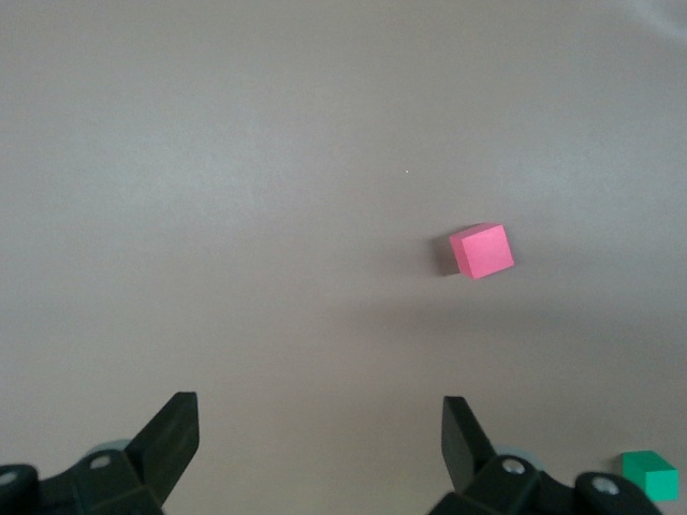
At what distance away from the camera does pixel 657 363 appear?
654 millimetres

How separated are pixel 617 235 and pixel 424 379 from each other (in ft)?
1.203

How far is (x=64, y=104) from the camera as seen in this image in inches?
22.76

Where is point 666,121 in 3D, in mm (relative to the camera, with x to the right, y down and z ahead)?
(470, -207, 607)

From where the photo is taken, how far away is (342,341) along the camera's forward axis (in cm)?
63.6

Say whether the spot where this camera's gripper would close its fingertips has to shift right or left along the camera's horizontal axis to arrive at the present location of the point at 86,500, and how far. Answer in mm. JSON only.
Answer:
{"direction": "left", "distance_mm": 47}

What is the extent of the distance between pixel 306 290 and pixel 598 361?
1.549 feet

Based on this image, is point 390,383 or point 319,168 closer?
point 319,168

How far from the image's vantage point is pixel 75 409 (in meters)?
0.638

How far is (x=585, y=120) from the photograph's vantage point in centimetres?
60.4

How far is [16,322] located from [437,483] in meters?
0.697

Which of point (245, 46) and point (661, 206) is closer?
point (245, 46)

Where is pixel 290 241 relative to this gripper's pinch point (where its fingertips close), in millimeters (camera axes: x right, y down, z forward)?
(-73, -92, 450)

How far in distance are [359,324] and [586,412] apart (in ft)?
1.296

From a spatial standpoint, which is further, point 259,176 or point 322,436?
point 322,436

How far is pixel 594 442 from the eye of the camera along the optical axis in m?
0.668

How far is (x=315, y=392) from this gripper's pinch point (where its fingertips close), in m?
0.502

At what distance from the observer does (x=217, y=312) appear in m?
0.624

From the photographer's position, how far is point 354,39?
58.1cm

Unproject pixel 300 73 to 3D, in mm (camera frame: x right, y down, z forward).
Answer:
(-66, -266, 585)

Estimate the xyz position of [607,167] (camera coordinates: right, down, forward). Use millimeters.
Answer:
(387, -140, 613)

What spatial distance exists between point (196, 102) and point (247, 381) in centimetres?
41.7

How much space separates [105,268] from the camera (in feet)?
2.003

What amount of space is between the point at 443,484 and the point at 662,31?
2.475 feet

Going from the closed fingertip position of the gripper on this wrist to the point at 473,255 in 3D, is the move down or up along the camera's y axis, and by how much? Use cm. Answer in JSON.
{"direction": "up", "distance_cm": 7.1}
